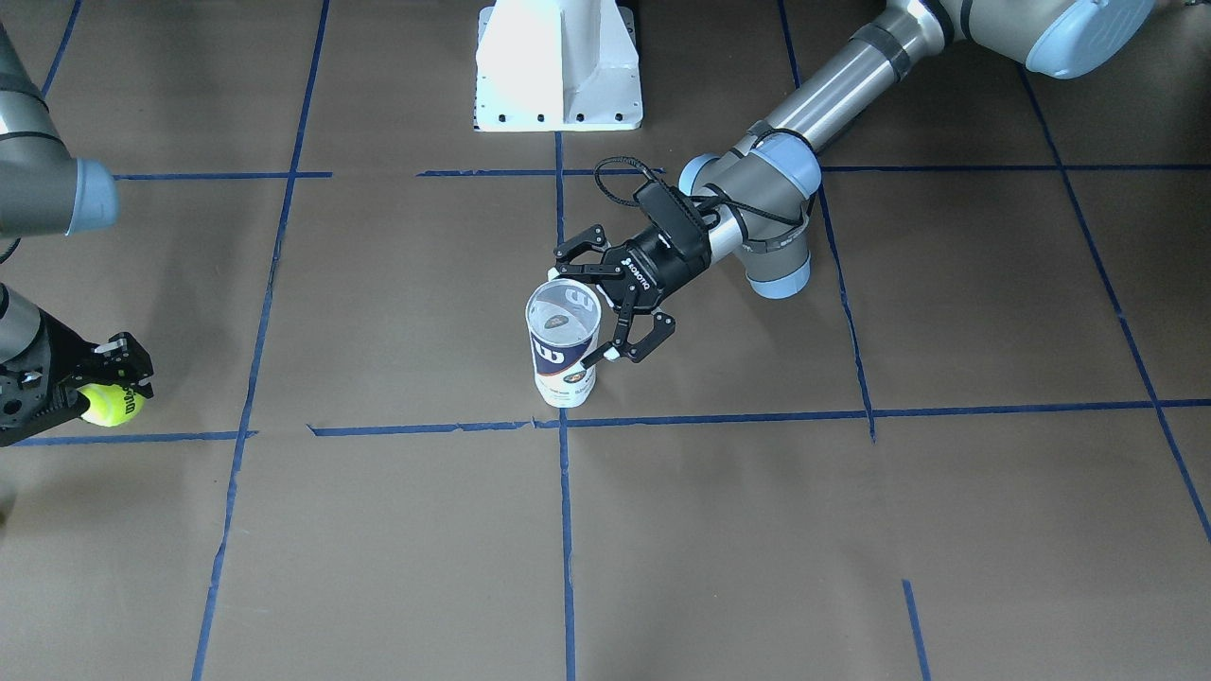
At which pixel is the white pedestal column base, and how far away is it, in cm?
(542, 65), 99.8 cm
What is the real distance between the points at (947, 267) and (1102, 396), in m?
0.262
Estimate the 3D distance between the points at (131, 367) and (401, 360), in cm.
29.1
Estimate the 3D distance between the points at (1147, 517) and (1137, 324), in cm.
28.5
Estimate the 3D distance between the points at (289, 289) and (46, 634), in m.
0.465
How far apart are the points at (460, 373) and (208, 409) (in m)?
0.314
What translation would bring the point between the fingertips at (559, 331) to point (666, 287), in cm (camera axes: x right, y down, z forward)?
11.1, -4.5, -1.6
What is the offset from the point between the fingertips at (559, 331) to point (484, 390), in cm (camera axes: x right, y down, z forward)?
-10.9, 7.3, 16.0
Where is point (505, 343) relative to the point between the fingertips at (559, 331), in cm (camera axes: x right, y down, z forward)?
-8.6, 1.2, 18.9
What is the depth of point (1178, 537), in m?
0.809
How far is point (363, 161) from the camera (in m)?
0.989
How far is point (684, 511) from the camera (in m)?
0.796
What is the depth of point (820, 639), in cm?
74.7
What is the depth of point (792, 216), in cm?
70.0
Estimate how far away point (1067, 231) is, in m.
0.996
